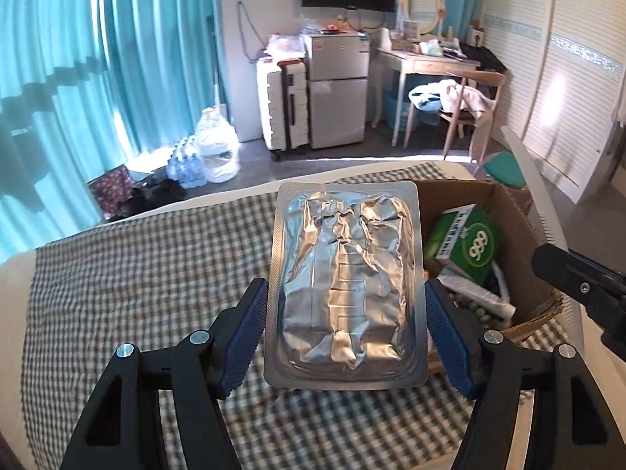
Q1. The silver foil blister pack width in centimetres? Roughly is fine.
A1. 7 cm

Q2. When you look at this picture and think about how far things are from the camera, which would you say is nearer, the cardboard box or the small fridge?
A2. the cardboard box

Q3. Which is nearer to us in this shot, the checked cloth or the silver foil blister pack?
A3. the silver foil blister pack

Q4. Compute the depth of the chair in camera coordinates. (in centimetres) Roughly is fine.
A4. 131 cm

